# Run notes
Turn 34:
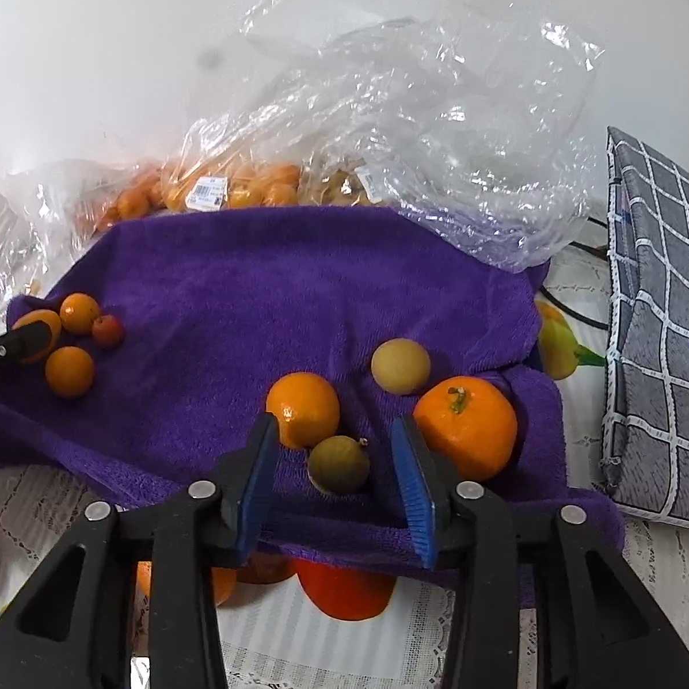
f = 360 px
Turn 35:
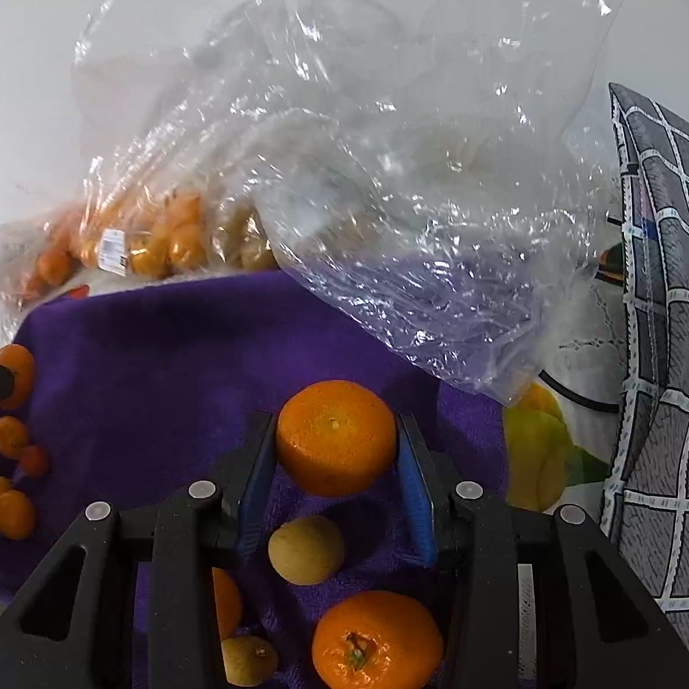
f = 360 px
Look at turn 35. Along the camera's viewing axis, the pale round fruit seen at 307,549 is 10.3 centimetres out.
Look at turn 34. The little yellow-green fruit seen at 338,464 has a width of 2.3 centimetres.
